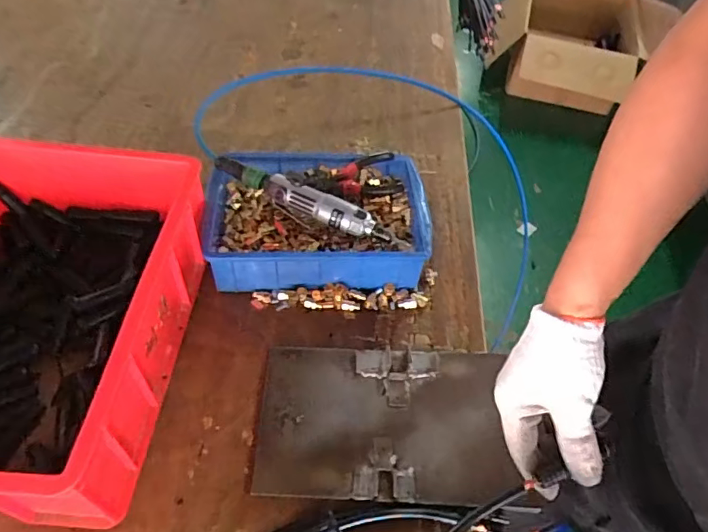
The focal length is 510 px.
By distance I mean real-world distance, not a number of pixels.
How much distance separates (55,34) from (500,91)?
1.81 metres

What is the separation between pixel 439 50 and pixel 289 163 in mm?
560

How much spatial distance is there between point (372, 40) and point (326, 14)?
183mm

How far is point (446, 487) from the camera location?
540mm

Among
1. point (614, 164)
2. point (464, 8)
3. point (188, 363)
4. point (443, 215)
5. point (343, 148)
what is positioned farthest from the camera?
point (464, 8)

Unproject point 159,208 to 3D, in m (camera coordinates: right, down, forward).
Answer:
(-0.259, -0.077, 0.678)

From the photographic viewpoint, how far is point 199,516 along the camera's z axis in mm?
512

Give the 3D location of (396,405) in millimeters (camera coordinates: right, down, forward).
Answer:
(48, 160, 586)

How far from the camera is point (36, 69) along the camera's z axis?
3.191 ft

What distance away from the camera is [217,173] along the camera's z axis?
72.5cm

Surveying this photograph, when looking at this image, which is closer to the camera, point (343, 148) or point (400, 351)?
point (400, 351)

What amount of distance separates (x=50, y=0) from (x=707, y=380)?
148.2 centimetres

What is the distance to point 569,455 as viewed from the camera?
0.41 m

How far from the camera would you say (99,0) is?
1.15 meters

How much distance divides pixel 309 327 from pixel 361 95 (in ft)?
1.69

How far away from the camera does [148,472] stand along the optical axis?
534 millimetres

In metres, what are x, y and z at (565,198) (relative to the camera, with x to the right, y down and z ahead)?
(0.802, -0.254, 1.934)

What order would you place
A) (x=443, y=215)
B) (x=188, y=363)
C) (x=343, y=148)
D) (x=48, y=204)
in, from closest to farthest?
(x=188, y=363)
(x=48, y=204)
(x=443, y=215)
(x=343, y=148)

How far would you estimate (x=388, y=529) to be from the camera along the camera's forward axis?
518mm

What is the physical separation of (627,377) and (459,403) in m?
0.18

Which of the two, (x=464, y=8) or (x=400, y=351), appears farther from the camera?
(x=464, y=8)

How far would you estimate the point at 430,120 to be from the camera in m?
0.96

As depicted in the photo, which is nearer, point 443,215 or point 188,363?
point 188,363
